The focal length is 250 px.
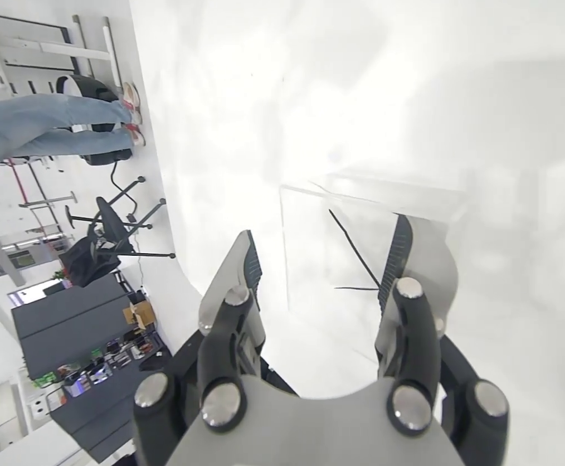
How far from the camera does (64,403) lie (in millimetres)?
3564

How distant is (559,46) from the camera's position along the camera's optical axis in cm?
7.1

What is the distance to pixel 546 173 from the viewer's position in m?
0.083

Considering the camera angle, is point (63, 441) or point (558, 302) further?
point (63, 441)

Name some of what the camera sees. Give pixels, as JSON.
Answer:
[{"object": "clear plastic box", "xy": [375, 199]}]

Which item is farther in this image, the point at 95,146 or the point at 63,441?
the point at 63,441

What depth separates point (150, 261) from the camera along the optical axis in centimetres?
350.0

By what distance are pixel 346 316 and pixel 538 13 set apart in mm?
188

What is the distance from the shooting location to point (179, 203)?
365 mm

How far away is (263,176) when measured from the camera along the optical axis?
0.212m

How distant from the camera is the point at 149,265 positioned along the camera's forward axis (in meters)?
3.583

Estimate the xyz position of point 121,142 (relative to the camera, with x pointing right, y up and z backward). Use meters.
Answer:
(-1.332, 0.770, -2.336)

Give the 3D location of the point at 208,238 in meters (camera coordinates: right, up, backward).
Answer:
(-0.091, -0.007, -0.335)

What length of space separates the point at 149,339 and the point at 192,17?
4.820m

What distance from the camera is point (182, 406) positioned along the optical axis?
7.4 centimetres

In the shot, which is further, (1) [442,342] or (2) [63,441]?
(2) [63,441]

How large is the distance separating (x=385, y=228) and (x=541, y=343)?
9.0cm

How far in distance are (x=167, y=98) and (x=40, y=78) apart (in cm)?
308.2
